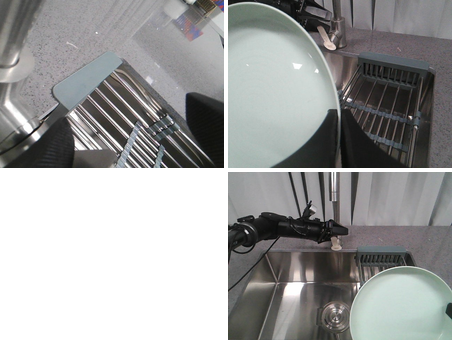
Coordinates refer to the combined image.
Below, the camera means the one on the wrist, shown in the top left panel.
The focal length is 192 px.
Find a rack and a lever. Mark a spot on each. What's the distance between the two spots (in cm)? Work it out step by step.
Rack: pixel (145, 123), depth ≈ 38.4 cm
Lever: pixel (96, 163), depth ≈ 10.8 cm
Gap across the image ≈ 8.9 cm
Depth gap = 38.4 - 10.8 = 27.6 cm
Total distance = sqrt(gap across the image^2 + depth gap^2) = sqrt(8.9^2 + 27.6^2) = 29.0 cm
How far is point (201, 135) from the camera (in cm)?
10.1
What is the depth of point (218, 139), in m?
0.087
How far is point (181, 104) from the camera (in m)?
0.445
